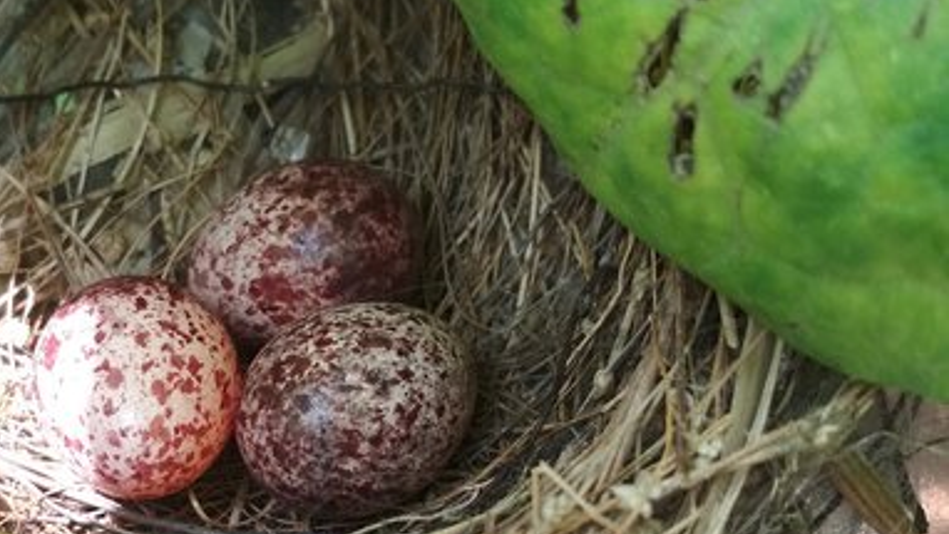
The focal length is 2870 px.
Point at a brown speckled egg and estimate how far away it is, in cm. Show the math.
Position in the image: (304, 247)
Edges: (187, 284), (413, 214)
Size in pixels = √((413 - 187)² + (284 - 214)²) = 237 px
Real size ≈ 2.0 cm
Depth = focal length × real size / size in pixels = 2870 × 2.0 / 237 = 24.2 cm
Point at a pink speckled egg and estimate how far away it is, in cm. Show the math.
Position in the image: (356, 408)
Edges: (247, 465), (465, 351)
Size in pixels = √((465 - 247)² + (465 - 351)²) = 246 px
Real size ≈ 2.0 cm
Depth = focal length × real size / size in pixels = 2870 × 2.0 / 246 = 23.3 cm
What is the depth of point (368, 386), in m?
0.228
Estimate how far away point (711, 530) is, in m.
0.205
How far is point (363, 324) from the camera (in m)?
0.233
